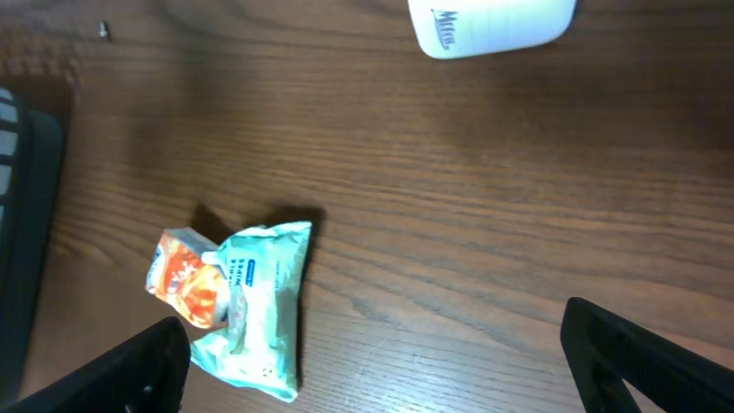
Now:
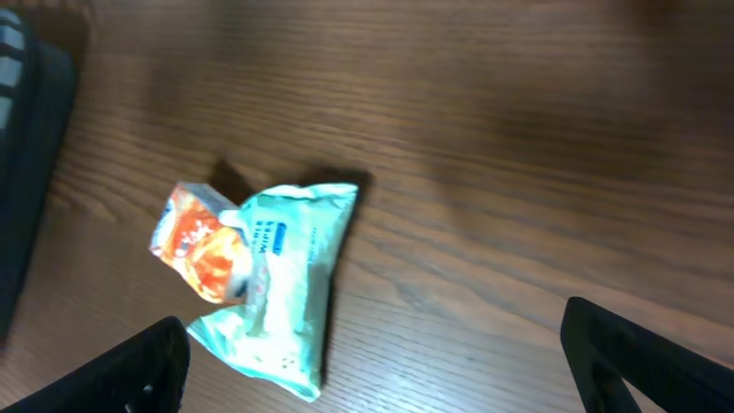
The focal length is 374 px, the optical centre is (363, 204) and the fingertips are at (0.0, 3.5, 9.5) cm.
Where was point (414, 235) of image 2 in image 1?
[362, 258]
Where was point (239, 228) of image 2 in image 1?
[218, 265]
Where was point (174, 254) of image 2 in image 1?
[166, 291]
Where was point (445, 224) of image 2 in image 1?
[386, 247]
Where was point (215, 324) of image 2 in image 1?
[205, 346]
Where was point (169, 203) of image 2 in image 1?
[158, 248]
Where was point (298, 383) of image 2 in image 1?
[278, 388]
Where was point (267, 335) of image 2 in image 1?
[248, 351]
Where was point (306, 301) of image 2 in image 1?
[277, 321]
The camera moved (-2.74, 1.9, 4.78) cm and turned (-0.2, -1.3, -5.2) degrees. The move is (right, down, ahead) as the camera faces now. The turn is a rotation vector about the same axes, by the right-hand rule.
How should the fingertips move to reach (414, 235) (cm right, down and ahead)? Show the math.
Match in image 1: (362, 258)
Lens distortion: small
Without the rotation = (362, 258) rotated by (0.2, 1.3, 5.2) degrees = (366, 257)
Parallax in x = 366 - 414 = -48 px
Pixels from centre = 366 - 363 = 3 px
Depth = (focal length * move right - pixels from centre * move ahead) / parallax = (374 * (-2.74) - 3 * 4.78) / (-48) = (-1024.76 - 14.34) / (-48) = -1039.1 / (-48) = 21.6 cm
Right of the camera = (x - centre x) * depth / focal length = (414 - 363) * 21.6 / 374 = 2.9 cm
Down from the camera = (y - centre y) * depth / focal length = (235 - 204) * 21.6 / 374 = 1.8 cm
Offset = (right, down, depth) - fingertips = (2.9, 1.8, 21.6) - (0.0, 3.5, 9.5) = (2.9, -1.7, 12.1) cm
Would the fingertips close on that exact spot? no
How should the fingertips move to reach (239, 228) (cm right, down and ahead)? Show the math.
Match in image 1: (218, 265)
Lens distortion: small
Without the rotation = (218, 265) rotated by (0.2, 1.3, 5.2) degrees = (223, 250)
Parallax in y = 250 - 228 = 22 px
Pixels from centre = 250 - 204 = 46 px
Depth = (focal length * move down - pixels from centre * move ahead) / parallax = (374 * 1.9 - 46 * 4.78) / 22 = (710.6 - 219.88) / 22 = 490.72 / 22 = 22.3 cm
Right of the camera = (x - centre x) * depth / focal length = (239 - 363) * 22.3 / 374 = -7.4 cm
Down from the camera = (y - centre y) * depth / focal length = (228 - 204) * 22.3 / 374 = 1.4 cm
Offset = (right, down, depth) - fingertips = (-7.4, 1.4, 22.3) - (0.0, 3.5, 9.5) = (-7.4, -2.1, 12.8) cm
Would the fingertips close on that exact spot? no
